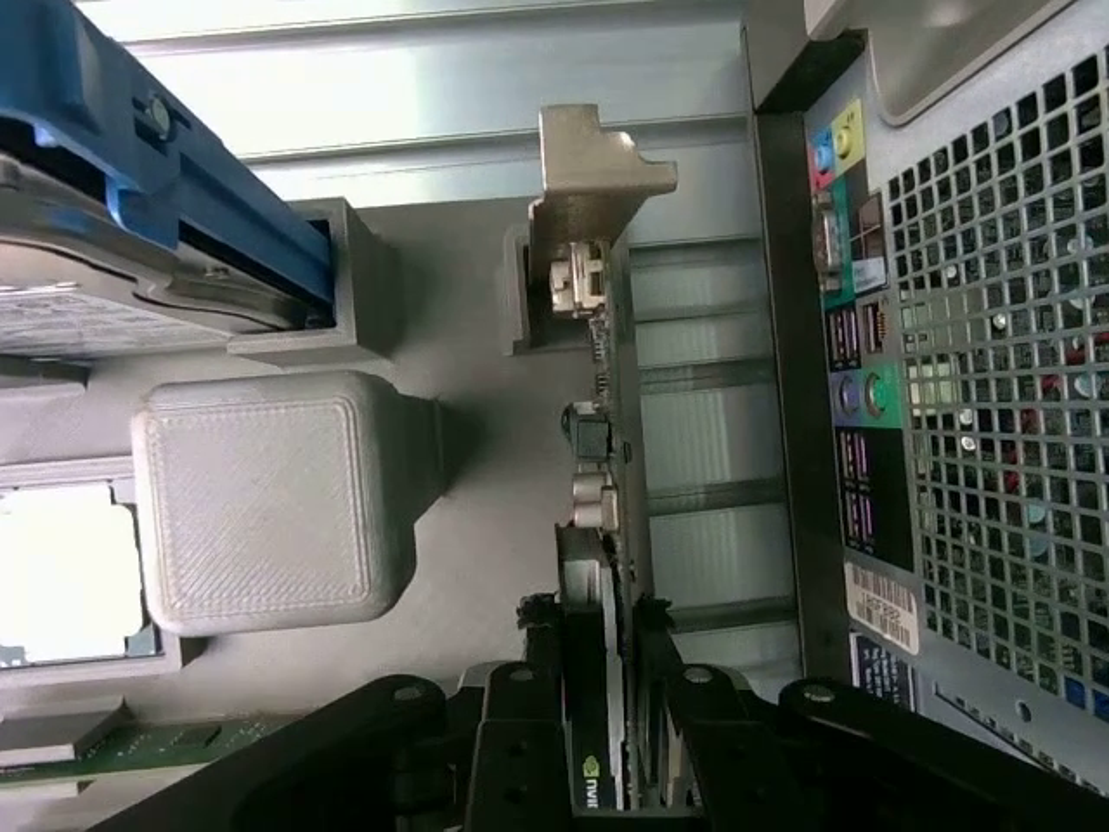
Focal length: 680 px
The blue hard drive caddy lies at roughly 3 in from the camera.
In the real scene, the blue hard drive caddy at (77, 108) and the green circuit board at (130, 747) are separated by 8 in, point to point.
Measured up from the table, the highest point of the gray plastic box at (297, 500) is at 6 in.
